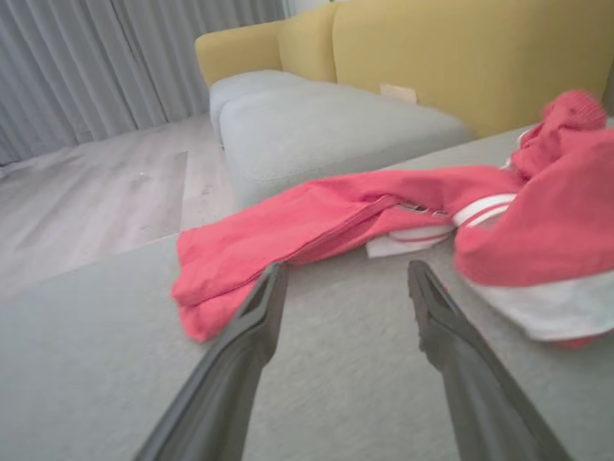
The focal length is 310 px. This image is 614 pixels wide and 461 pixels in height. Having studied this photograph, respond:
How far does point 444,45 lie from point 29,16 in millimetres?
3695

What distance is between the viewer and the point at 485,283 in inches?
7.39

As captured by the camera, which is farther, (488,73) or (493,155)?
(488,73)

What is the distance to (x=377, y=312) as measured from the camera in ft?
0.748

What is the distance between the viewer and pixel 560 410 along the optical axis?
15.0 centimetres

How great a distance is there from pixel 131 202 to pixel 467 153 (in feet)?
5.401

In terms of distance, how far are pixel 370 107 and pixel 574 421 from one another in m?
0.876

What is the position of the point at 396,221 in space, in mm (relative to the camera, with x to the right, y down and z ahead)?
(76, -8, 258)

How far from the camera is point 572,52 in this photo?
59.0cm

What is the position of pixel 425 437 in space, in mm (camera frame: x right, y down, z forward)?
(64, 113, 156)

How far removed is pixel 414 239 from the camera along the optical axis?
277 millimetres

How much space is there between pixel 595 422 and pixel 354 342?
0.144 m

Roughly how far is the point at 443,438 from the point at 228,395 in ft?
0.490

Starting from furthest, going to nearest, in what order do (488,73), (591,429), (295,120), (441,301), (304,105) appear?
(304,105) > (295,120) > (488,73) > (591,429) > (441,301)

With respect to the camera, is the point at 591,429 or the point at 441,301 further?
the point at 591,429

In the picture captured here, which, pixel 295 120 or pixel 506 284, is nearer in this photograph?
pixel 506 284

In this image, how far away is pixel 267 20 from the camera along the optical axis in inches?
132.49

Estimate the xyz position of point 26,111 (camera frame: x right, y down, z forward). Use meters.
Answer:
(-2.619, -1.111, 3.159)

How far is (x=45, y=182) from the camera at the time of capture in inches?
92.77

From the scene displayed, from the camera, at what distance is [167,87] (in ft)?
11.154

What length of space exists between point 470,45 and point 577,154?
2.280ft

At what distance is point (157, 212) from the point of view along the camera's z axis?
4.921 ft

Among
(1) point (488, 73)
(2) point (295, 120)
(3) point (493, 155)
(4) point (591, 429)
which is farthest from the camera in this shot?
(2) point (295, 120)
